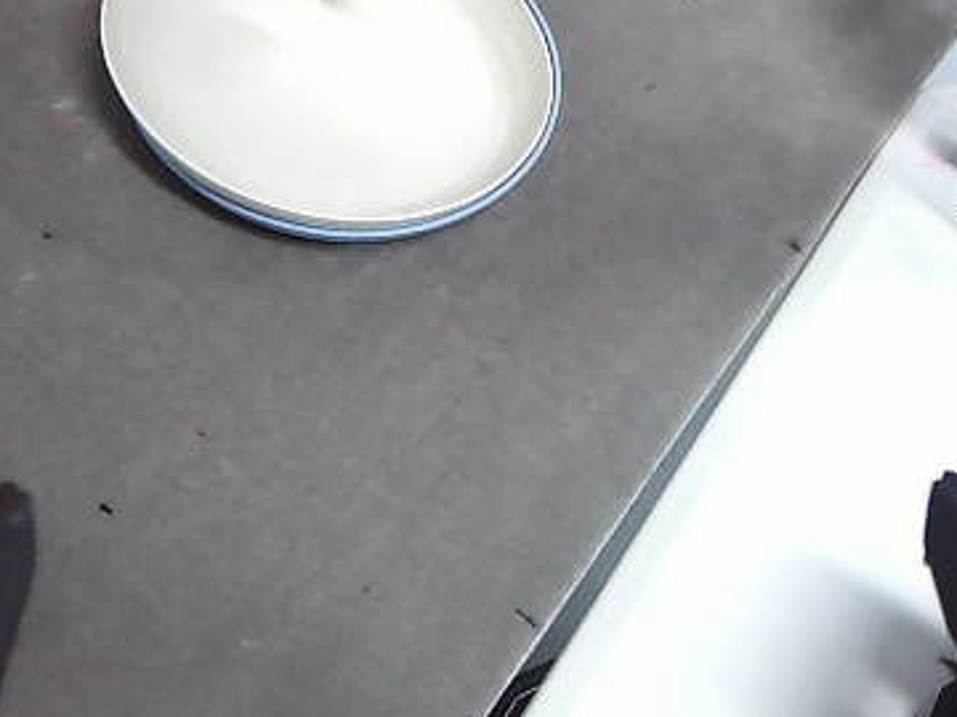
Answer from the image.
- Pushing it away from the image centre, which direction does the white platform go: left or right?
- right
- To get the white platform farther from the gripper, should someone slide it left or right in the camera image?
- right
